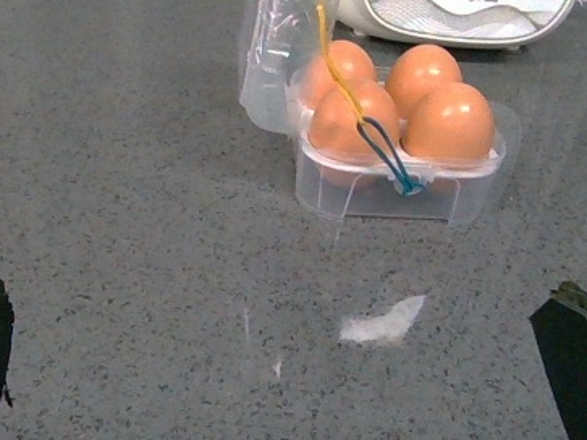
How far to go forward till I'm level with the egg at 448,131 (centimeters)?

19.2 centimeters

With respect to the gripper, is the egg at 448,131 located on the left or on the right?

Right

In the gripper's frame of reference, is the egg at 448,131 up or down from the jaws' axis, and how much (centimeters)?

Down by 6.6 centimeters

